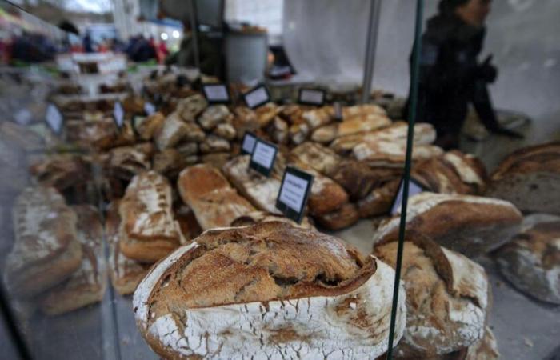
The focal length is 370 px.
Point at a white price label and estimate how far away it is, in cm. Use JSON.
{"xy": [294, 192], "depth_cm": 70.2}
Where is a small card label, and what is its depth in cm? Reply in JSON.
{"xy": [294, 193], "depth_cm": 70.2}
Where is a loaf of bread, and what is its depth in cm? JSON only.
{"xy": [457, 222], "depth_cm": 63.1}
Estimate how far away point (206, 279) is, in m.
0.439
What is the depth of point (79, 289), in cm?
64.0
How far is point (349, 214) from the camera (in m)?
0.909
